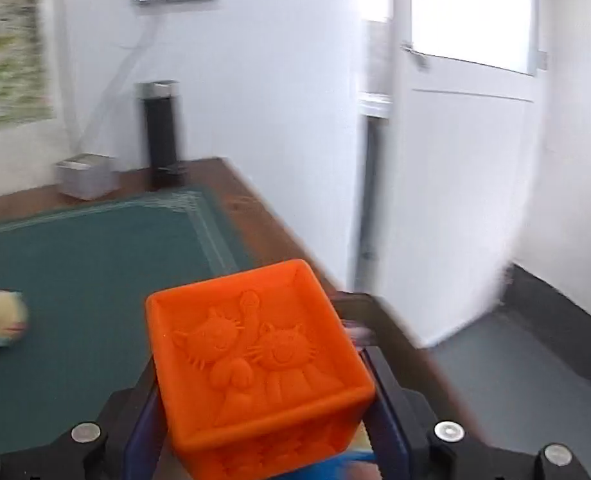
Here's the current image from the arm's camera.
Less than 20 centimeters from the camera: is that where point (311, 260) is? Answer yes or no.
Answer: no
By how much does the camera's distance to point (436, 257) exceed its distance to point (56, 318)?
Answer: 82.0 centimeters
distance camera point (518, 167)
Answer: 122.5 centimeters
